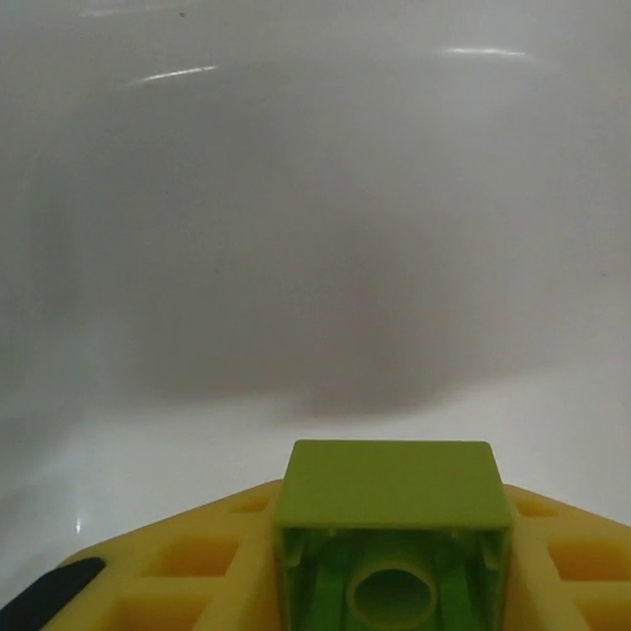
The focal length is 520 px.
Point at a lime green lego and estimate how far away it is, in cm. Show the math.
Location: (393, 531)
Edge pixels: (275, 535), (510, 535)
Span in the image = 510 - 275 = 235 px
True span ≈ 3.2 cm
Depth = focal length * true span / span in the image = 520 * 3.2 / 235 = 7.1 cm
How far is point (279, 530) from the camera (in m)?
0.070
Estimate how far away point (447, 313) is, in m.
0.114
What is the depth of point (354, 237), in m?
0.110
